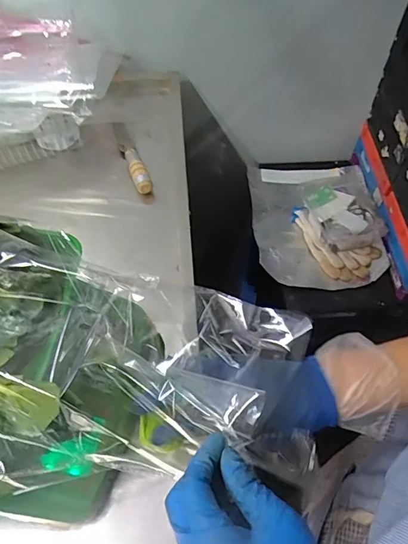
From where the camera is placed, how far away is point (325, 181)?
2.971ft

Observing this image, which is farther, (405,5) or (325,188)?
(325,188)

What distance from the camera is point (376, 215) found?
85.2 centimetres

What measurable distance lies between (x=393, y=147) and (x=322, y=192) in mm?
158

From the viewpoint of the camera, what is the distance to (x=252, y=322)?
1.231 ft

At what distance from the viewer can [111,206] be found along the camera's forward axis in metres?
0.771

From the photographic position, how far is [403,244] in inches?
31.84

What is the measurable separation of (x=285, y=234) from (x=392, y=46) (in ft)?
1.317

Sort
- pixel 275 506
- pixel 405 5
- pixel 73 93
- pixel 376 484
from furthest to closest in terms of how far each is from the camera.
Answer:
1. pixel 405 5
2. pixel 73 93
3. pixel 376 484
4. pixel 275 506

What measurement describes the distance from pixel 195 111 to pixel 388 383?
0.730 m

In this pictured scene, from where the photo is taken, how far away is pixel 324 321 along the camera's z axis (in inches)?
33.62

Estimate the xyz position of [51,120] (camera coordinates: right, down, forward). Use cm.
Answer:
(-23.3, -23.2, 64.2)

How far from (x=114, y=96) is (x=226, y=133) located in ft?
0.926

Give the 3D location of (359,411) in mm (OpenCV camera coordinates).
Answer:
(121, 109, 329)

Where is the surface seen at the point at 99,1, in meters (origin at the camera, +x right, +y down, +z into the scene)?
(-0.169, -0.440, 0.685)

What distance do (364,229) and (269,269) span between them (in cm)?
20.0

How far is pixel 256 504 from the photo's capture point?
0.242 metres

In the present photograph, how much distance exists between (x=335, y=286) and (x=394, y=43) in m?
0.464

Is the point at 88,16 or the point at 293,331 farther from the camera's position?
the point at 88,16

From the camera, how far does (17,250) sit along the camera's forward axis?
354 millimetres

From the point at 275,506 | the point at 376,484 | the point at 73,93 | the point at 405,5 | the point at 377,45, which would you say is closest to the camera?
the point at 275,506

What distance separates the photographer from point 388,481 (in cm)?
29.8
